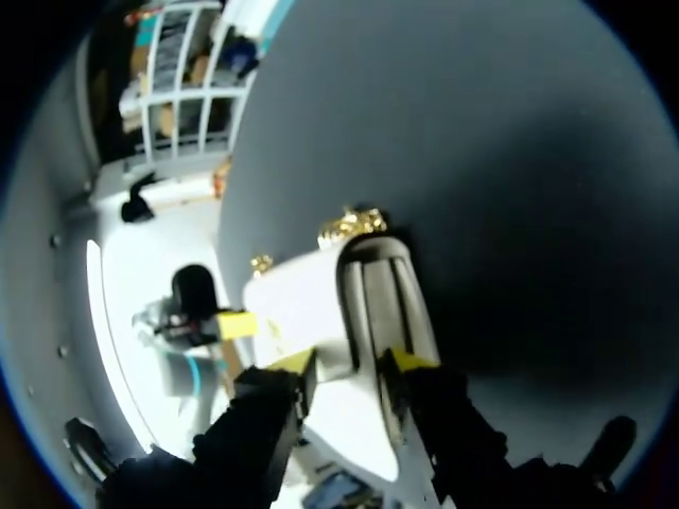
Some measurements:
Check whether the spot at (171, 338) lies at a greater depth than the spot at (480, 207).
Yep.
How much more distant than the spot at (396, 333) is the spot at (242, 177), in centimeters? Number only.
22.1
The spot at (320, 334) is how far from the camera, in centimeters? Number only.
11.3
From the camera, how far is the spot at (197, 256), in centimeters? Number only.
218.5
From the viewpoint of this shot, is the spot at (215, 300) under 20 centimeters away?
Nope.
